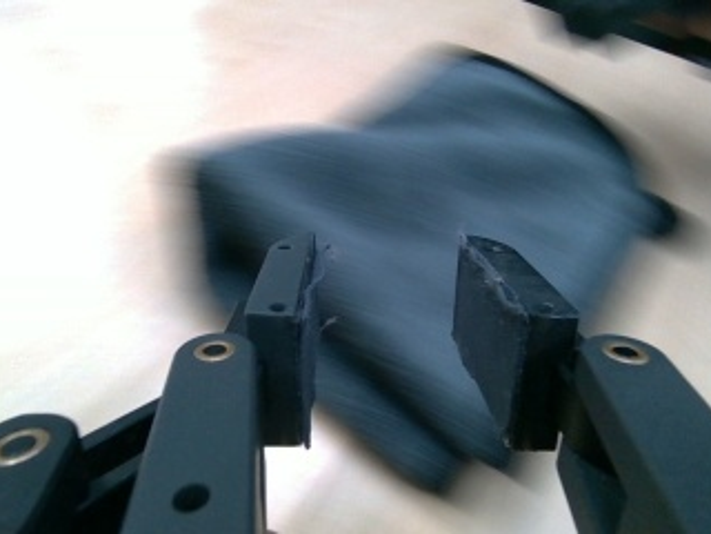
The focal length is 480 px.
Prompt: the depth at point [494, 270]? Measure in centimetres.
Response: 9.2 centimetres

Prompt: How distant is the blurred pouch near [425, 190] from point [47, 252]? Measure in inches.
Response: 6.1 inches

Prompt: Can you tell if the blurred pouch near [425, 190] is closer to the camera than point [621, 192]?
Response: yep

